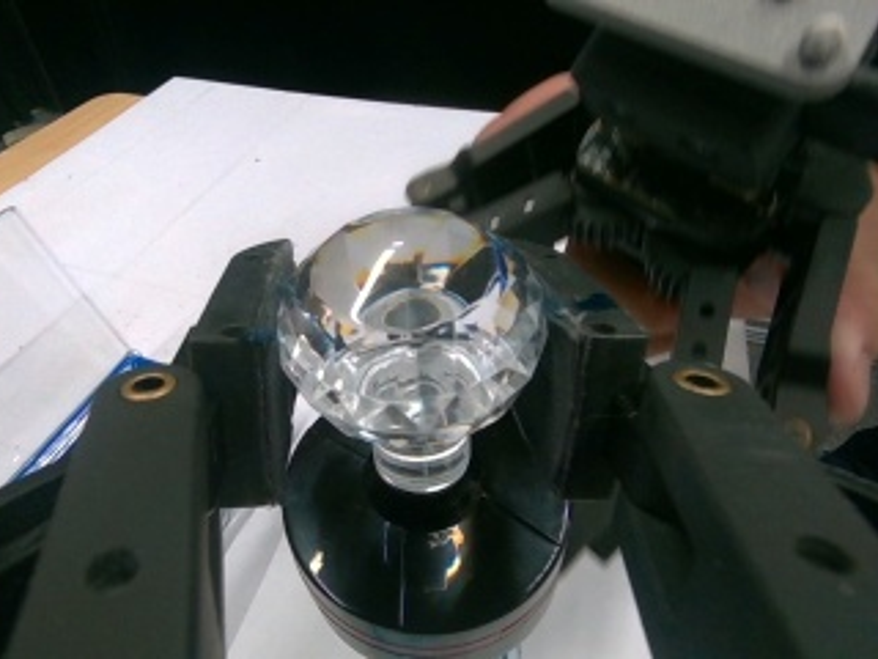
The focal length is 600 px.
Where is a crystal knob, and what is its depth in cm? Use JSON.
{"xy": [410, 308], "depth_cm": 8.6}
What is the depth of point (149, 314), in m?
0.334
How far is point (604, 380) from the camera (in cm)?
8.1
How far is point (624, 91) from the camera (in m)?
0.116
